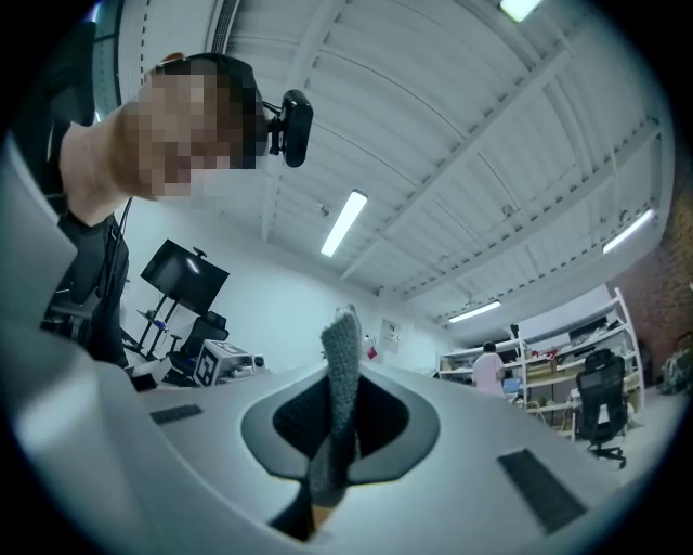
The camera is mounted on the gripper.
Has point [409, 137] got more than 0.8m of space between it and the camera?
yes
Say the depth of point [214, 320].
about 2.10m
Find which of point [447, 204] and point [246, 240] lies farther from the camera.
point [246, 240]
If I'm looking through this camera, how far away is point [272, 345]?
about 2.42m
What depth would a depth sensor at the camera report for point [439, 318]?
about 4.10m
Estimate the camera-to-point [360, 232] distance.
about 2.65m
